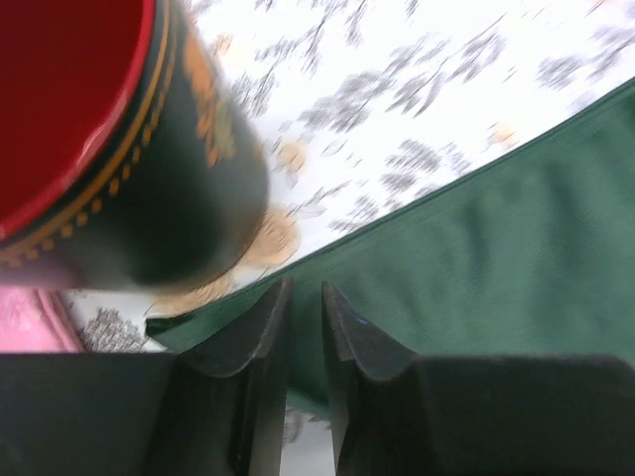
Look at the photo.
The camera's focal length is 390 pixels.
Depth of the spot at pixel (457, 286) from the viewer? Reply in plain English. 16.8 cm from the camera.
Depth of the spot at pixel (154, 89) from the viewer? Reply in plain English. I'd estimate 8.1 cm.
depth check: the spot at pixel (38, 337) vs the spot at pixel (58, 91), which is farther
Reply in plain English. The more distant is the spot at pixel (38, 337).
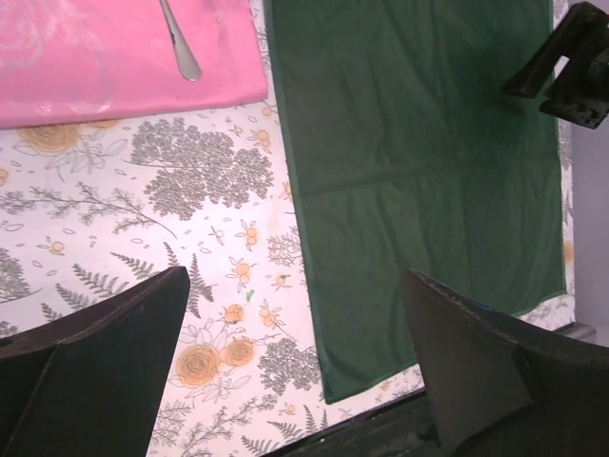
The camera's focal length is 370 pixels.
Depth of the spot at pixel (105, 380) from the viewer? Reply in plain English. 8.7 cm from the camera.
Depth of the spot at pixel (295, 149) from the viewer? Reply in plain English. I'd estimate 38.4 cm.
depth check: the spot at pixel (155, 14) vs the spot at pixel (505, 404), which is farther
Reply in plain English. The more distant is the spot at pixel (155, 14).
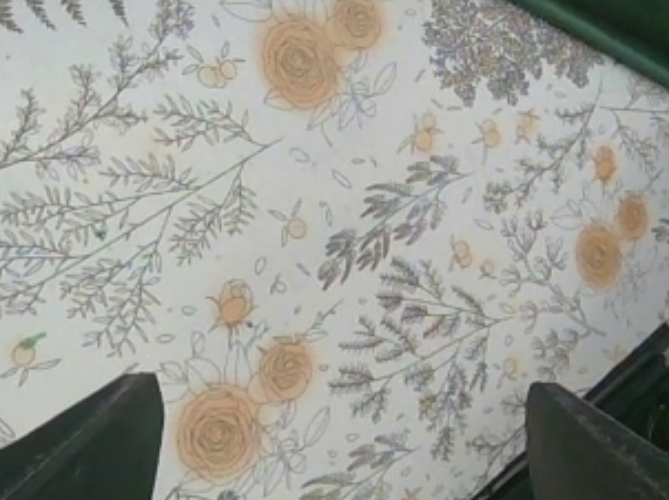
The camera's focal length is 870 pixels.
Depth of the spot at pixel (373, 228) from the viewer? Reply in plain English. 42.2 cm from the camera.
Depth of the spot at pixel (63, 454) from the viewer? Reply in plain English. I'd estimate 10.4 cm.
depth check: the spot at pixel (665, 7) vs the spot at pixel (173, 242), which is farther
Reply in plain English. The more distant is the spot at pixel (665, 7).
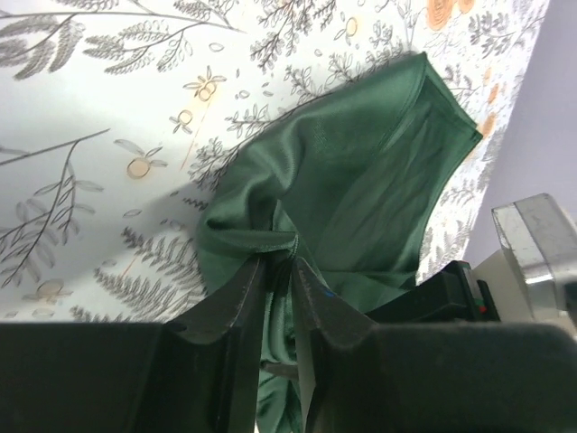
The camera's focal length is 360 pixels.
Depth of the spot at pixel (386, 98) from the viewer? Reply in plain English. 21.8 cm from the camera.
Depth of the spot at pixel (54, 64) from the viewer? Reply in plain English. I'd estimate 10.6 cm.
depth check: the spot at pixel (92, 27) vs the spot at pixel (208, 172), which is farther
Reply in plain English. The more distant is the spot at pixel (208, 172).
